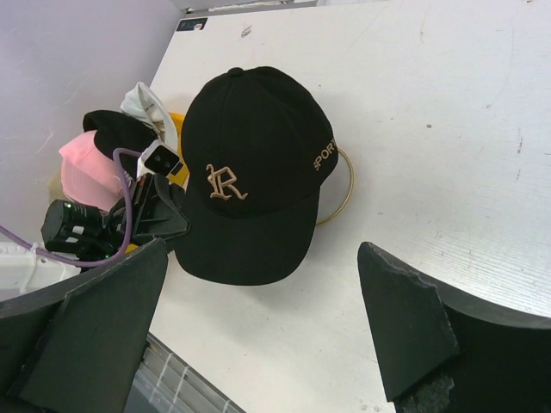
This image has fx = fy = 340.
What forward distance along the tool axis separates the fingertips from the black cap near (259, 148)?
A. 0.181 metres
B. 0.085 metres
A. 0.181 metres
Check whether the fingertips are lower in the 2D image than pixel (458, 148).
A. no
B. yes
B. yes
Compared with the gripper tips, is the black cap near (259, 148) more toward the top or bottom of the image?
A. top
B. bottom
A. top
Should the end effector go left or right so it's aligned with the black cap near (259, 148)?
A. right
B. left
B. left
